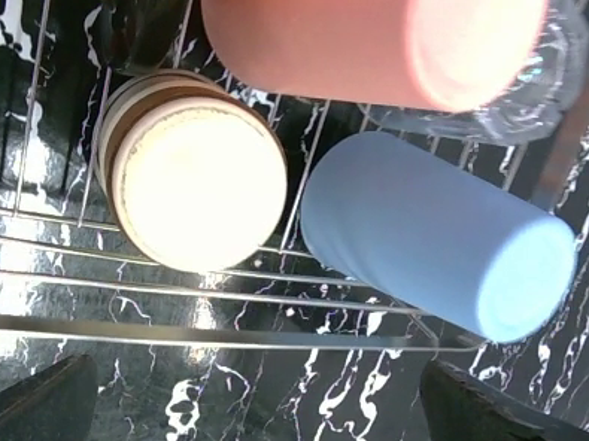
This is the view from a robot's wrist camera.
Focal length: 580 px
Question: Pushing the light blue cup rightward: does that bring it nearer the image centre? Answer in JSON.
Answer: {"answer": "no"}

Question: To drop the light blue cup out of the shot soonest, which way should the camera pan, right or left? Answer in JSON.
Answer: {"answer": "left"}

